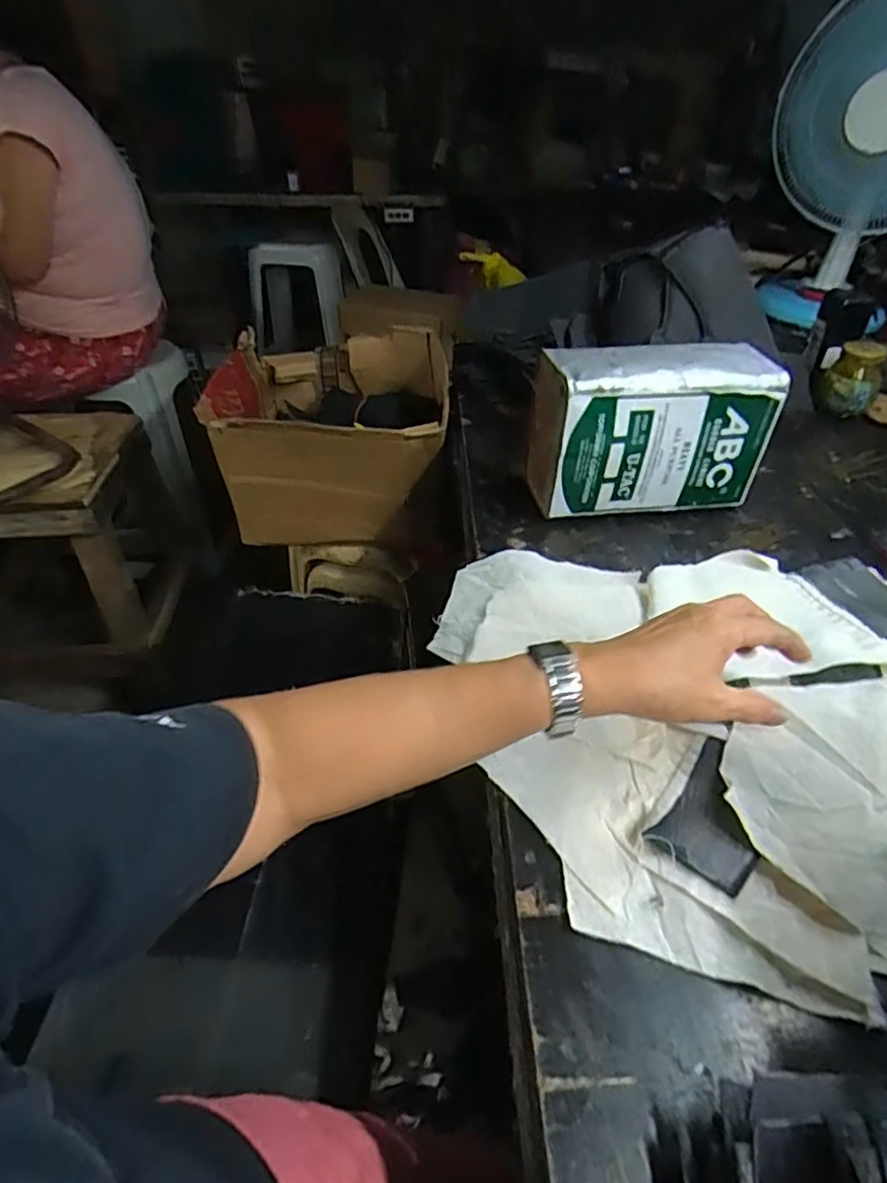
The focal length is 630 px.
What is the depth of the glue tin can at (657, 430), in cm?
67.7
